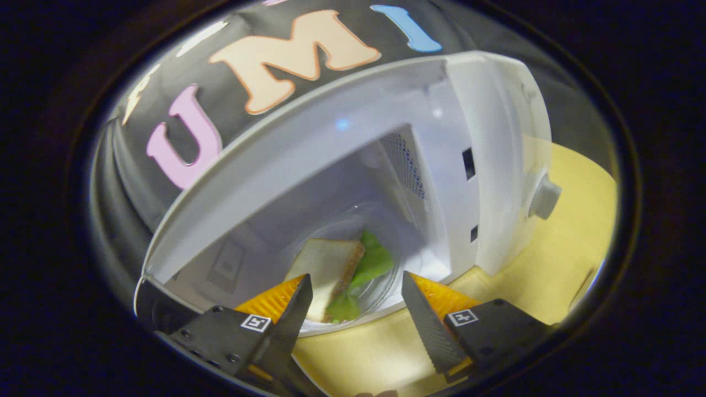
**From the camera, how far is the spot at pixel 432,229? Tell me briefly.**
Estimated at 6.0 inches.

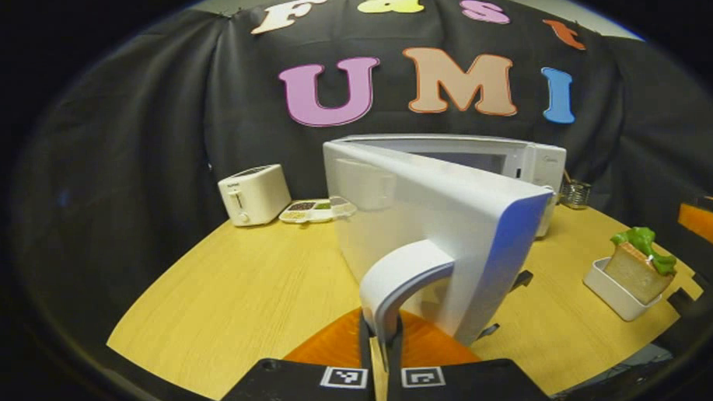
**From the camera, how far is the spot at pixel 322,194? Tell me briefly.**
Estimated at 31.7 inches.

